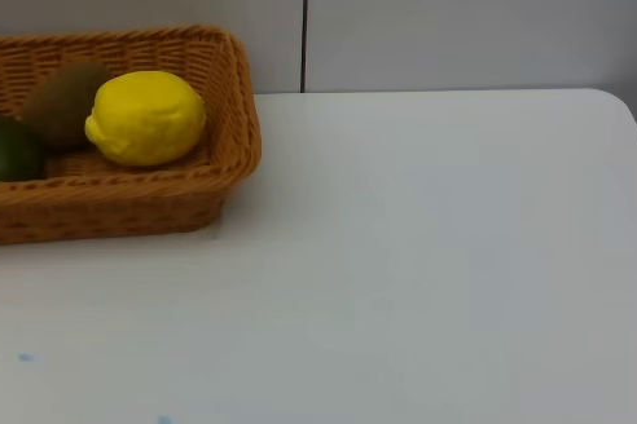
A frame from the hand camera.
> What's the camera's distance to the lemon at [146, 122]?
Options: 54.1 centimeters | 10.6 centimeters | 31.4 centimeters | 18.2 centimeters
54.1 centimeters
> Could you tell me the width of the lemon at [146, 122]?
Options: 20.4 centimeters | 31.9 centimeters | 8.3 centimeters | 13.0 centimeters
8.3 centimeters
